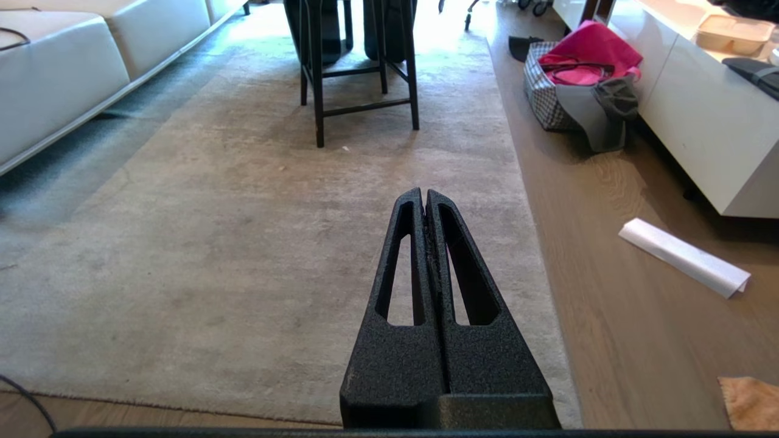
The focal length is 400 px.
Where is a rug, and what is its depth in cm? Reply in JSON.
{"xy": [193, 229], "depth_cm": 116.0}
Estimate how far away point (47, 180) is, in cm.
131.9
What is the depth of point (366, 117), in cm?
165.7
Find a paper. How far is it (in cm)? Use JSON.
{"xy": [707, 268], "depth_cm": 101.4}
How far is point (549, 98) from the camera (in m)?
1.542
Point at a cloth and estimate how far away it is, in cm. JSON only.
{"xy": [591, 46], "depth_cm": 166.0}
